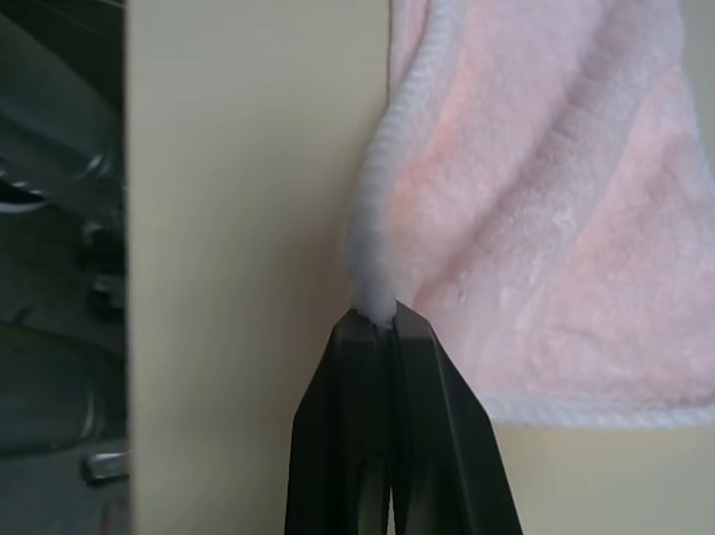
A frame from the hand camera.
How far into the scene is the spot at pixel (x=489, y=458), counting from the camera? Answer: It's roughly 8.2 centimeters from the lens.
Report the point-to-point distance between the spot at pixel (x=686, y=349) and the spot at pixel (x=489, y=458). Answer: Looks like 17.0 centimeters.
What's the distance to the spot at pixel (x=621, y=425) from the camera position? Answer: It's roughly 18.9 centimeters from the lens.
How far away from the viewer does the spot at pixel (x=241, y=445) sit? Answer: Depth: 14.6 centimeters.
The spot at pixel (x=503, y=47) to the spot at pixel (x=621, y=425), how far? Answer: The distance is about 16.3 centimeters.
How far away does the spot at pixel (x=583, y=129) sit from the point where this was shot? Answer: I'd say 22.5 centimeters.
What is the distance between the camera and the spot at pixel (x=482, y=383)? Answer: Estimated at 16.9 centimeters.
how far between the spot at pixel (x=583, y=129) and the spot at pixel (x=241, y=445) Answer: Looks like 18.4 centimeters.
